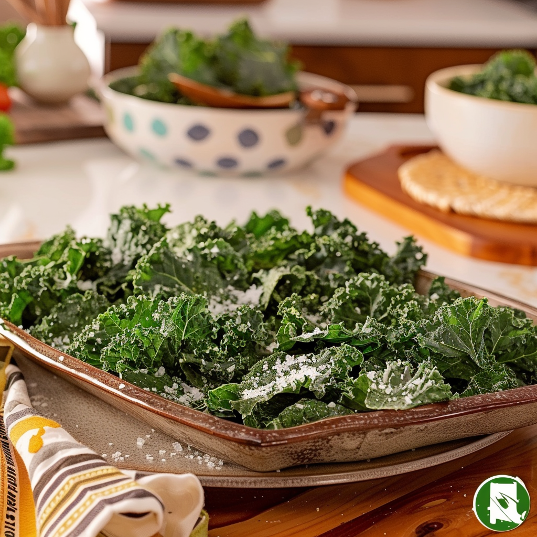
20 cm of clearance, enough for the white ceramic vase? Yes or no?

Yes.

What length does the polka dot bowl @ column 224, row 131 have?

Roughly 25 cm.

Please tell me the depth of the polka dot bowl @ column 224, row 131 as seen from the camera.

Roughly 124 cm.

